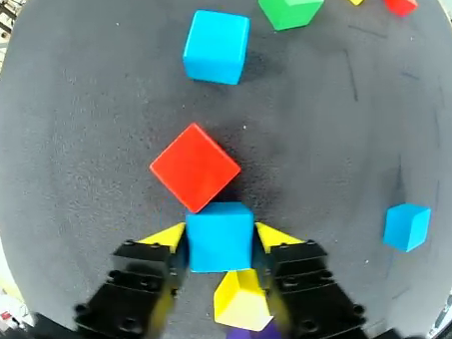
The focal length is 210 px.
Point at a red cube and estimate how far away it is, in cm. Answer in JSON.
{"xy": [194, 168], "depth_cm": 8.9}
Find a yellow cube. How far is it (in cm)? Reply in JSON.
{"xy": [241, 298], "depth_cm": 8.6}
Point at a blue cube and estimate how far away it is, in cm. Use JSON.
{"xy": [220, 234], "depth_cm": 8.7}
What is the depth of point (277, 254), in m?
0.068
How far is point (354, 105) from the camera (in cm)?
12.5
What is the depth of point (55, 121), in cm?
11.5
